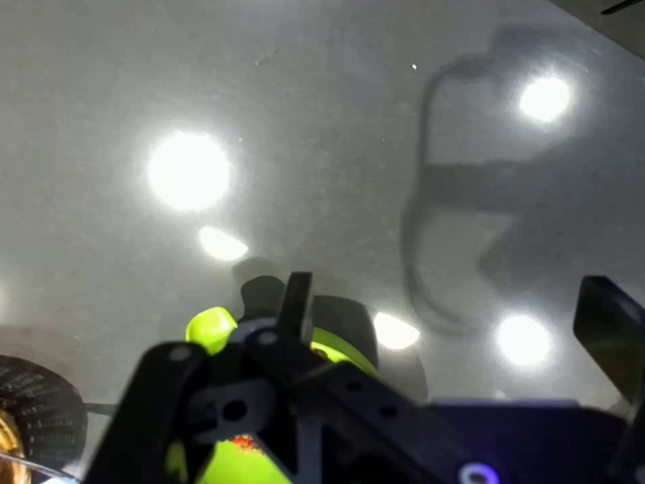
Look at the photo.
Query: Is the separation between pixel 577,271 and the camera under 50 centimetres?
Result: yes
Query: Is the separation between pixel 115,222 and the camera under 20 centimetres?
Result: no
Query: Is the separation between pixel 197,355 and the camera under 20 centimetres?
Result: yes
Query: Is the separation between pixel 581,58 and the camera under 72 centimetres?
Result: yes
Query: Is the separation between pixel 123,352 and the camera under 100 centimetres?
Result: yes
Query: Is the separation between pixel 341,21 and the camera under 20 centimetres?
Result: no
